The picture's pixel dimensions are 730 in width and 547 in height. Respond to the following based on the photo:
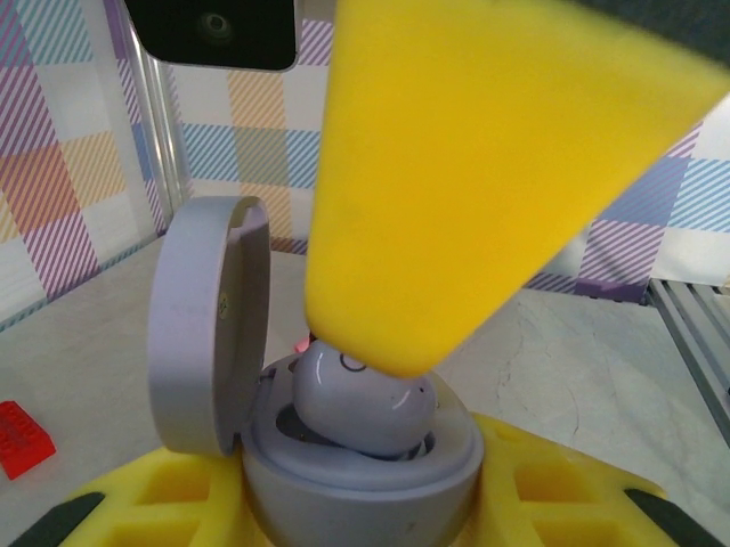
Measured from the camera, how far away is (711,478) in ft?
1.092

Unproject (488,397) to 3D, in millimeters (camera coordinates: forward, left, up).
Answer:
(406, -118, -111)

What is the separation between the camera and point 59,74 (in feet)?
1.783

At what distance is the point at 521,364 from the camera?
0.447m

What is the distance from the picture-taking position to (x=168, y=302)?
0.169ft

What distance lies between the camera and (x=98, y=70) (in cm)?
59.5

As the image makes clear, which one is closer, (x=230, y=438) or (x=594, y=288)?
(x=230, y=438)

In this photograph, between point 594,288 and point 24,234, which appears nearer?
point 24,234

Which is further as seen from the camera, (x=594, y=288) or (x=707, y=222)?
(x=594, y=288)

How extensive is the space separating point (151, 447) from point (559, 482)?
36.4 cm

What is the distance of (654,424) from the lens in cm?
37.9

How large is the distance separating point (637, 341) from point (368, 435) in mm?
519

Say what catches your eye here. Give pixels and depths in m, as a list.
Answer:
- glossy lilac earbud [363, 397]: 0.062 m

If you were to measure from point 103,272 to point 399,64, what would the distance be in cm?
67.0

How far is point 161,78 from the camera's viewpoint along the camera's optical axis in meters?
0.660

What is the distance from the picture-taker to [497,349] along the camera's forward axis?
1.533ft

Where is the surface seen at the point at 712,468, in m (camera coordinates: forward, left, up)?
(0.340, -0.271, -0.149)

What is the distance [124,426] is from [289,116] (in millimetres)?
462
